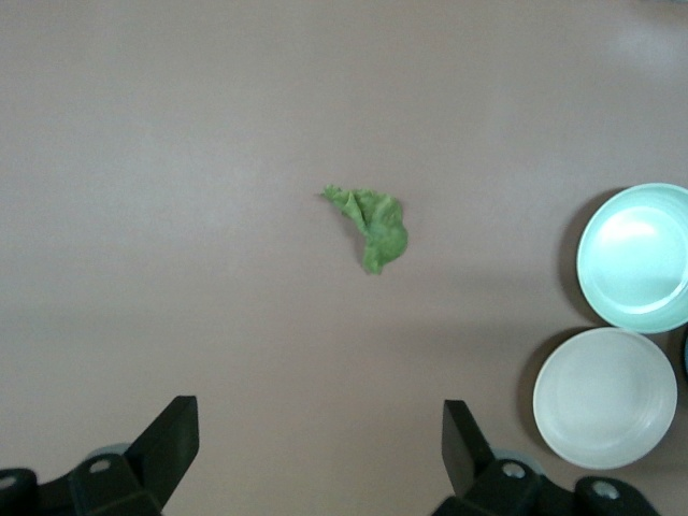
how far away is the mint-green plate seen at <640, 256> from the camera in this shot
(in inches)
Its depth is about 22.3 inches.
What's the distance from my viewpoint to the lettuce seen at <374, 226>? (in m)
0.531 meters or so.
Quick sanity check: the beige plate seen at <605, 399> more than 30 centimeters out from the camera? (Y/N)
Y.
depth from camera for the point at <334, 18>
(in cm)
Roughly 54.0 centimeters from the viewpoint.
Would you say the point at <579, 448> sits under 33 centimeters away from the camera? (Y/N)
N.
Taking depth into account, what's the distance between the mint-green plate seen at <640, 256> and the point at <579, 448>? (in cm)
Around 28.1 centimeters, point to point.
